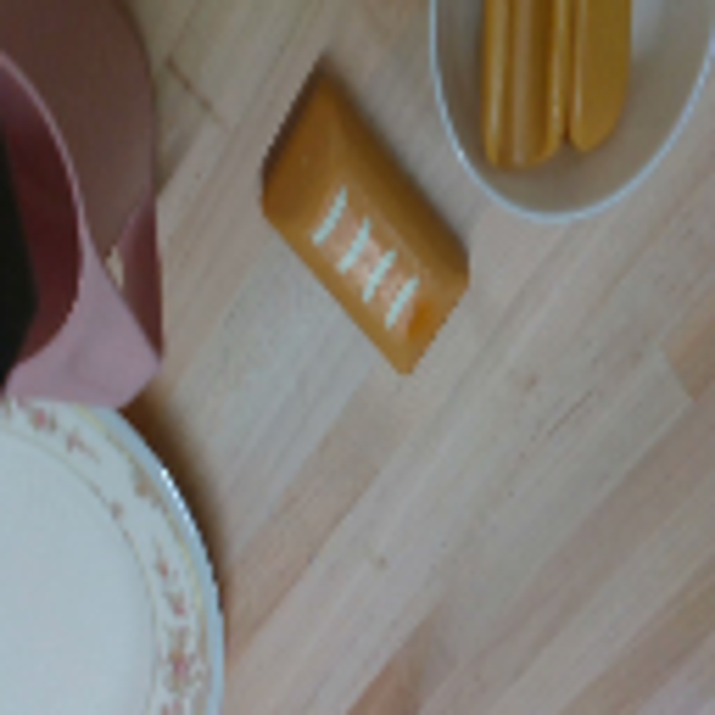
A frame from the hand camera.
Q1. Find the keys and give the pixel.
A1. I can't find the keys in this picture.

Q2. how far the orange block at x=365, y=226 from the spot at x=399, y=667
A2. That's roughly 7.9 inches.

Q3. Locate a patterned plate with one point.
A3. x=69, y=600

